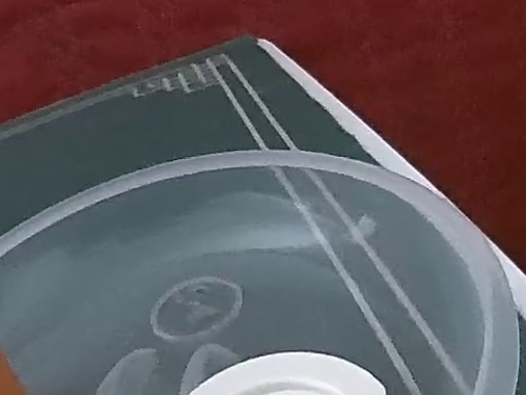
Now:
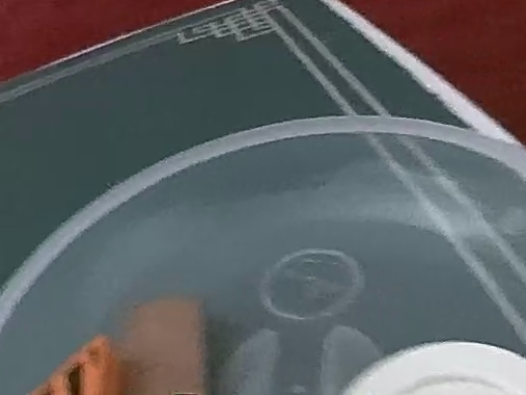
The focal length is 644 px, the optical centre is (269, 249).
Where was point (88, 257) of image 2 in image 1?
out of view
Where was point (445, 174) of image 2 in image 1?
[340, 205]
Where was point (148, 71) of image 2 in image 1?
[99, 125]
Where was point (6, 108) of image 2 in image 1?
out of view
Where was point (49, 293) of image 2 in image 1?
out of view
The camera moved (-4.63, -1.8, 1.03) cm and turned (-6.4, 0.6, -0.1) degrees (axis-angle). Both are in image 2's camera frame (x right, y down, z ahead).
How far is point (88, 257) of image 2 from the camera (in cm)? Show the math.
Same point in image 1: out of view, so can't triangulate
Depth by eye: about 24.4 cm
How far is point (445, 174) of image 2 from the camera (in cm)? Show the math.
Same point in image 1: (340, 205)
Lens distortion: too large to triangulate
Depth by eye: about 23.9 cm
